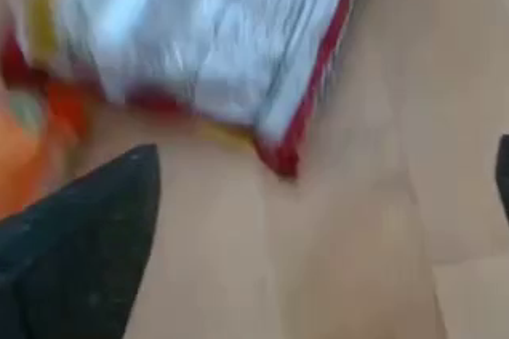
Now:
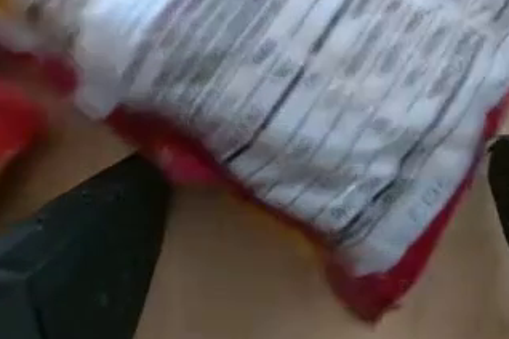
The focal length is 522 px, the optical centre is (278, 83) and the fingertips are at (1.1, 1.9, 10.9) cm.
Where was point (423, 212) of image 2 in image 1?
[293, 98]
